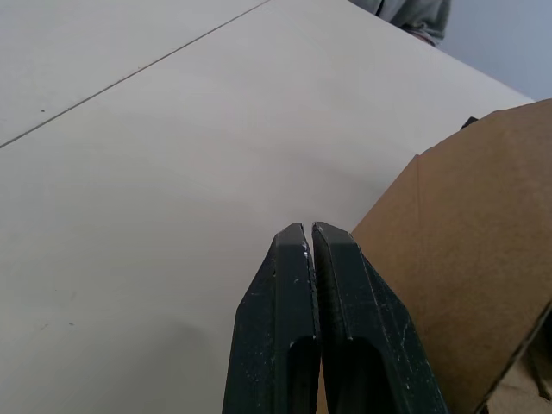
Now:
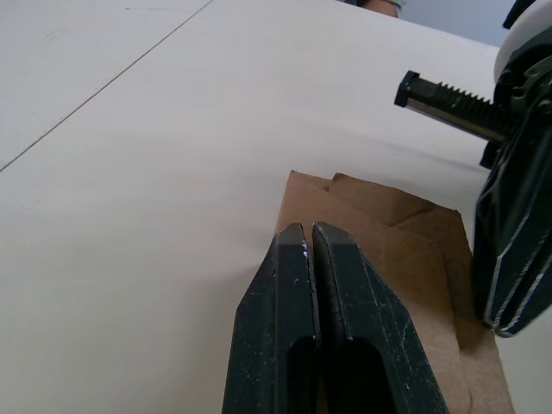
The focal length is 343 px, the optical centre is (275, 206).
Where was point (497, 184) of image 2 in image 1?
moved
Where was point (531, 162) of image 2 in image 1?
moved
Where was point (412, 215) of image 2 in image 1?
moved
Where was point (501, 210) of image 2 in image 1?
moved
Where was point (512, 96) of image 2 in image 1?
out of view
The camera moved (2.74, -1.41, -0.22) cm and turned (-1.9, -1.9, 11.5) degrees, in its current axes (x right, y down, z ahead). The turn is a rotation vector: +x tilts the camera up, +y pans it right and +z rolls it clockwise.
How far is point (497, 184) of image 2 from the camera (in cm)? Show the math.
Match in image 1: it moved, so can't triangulate
Estimated depth ~ 9.6 cm
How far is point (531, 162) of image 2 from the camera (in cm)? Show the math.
Match in image 1: it moved, so can't triangulate
Estimated depth ~ 8.9 cm
